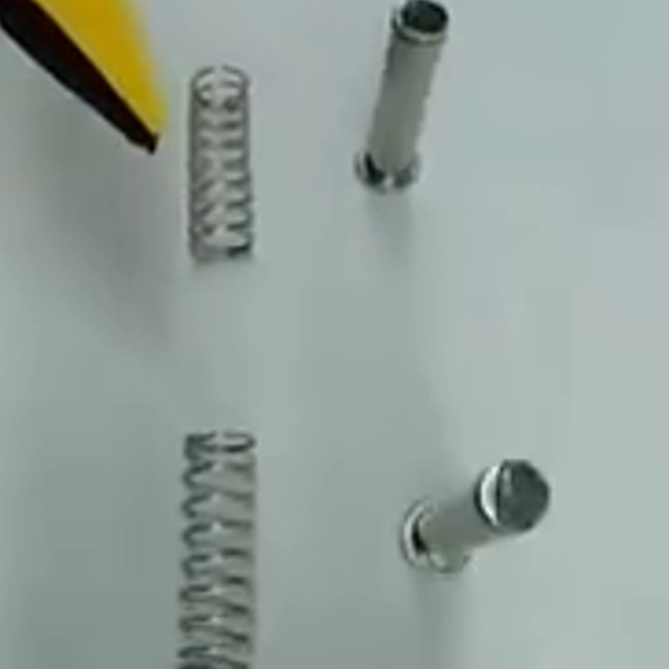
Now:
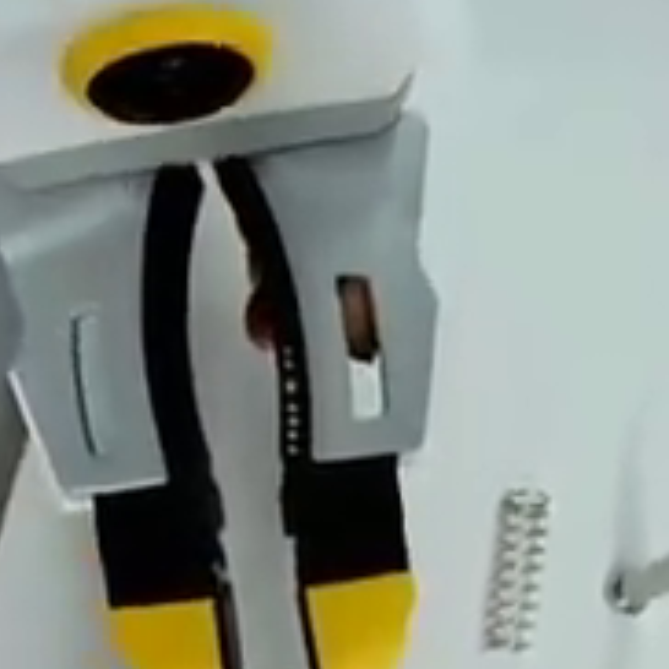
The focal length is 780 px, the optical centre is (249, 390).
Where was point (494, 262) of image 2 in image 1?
out of view
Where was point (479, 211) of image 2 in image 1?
out of view
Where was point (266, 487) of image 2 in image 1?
out of view
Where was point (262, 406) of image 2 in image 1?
out of view
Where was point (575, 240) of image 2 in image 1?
out of view
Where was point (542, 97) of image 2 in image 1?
out of view
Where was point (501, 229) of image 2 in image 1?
out of view
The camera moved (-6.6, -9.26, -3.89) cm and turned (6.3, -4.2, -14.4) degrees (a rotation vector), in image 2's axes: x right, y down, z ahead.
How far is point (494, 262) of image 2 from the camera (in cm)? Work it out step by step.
Same point in image 1: out of view, so can't triangulate
Depth ~ 29.1 cm
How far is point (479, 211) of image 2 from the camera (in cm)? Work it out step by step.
Same point in image 1: out of view, so can't triangulate
Depth ~ 30.1 cm
